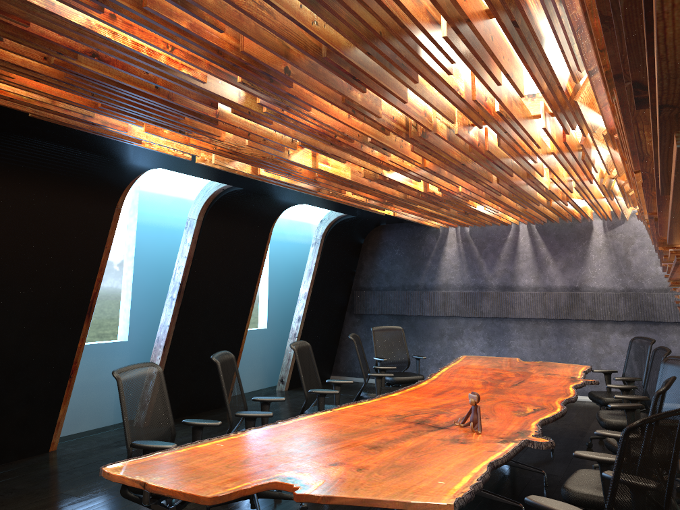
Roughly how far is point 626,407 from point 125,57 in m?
4.75

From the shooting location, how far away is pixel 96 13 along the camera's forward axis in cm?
248

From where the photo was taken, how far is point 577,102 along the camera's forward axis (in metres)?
3.56

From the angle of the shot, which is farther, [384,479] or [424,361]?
[424,361]

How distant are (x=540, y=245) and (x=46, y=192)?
8001mm

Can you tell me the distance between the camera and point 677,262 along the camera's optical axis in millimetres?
2765

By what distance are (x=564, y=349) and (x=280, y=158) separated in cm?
701

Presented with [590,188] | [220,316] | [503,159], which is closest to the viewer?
[503,159]

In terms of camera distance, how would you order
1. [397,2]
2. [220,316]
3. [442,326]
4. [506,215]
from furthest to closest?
[442,326], [506,215], [220,316], [397,2]

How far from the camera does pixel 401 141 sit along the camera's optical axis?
199 inches

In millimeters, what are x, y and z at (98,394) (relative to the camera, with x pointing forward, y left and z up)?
(7984, 3111, -1771)

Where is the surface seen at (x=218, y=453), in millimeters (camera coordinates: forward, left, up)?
(3614, 701, -1127)

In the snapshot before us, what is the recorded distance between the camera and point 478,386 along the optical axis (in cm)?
617

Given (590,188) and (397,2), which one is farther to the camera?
(590,188)

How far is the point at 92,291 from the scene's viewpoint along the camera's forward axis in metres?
6.69

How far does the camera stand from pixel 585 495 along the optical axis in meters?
3.75

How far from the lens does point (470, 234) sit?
1116cm

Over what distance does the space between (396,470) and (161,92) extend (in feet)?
8.40

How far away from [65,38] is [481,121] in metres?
2.78

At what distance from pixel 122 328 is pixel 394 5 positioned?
7.14 meters

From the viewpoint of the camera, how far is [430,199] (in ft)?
25.4

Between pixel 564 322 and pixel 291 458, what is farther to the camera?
pixel 564 322

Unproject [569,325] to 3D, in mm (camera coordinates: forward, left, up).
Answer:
(10301, -3881, -1169)
